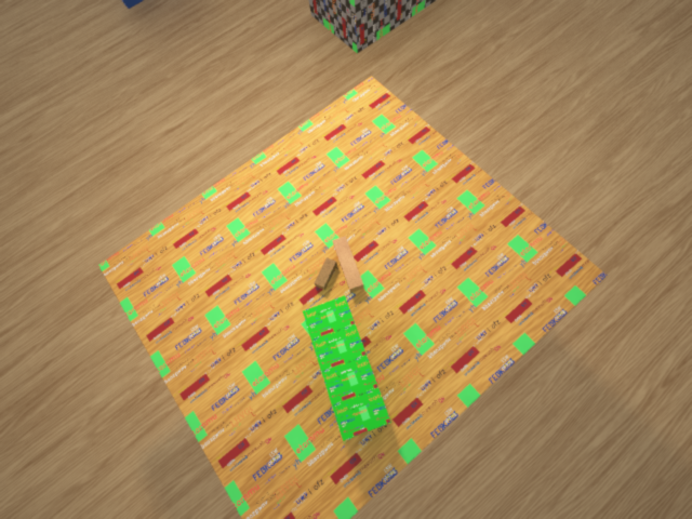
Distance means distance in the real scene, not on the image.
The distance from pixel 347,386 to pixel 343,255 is 30 cm.
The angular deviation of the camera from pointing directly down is 20 deg.
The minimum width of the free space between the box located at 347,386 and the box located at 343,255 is 4 cm.
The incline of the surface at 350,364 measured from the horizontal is 0 deg.
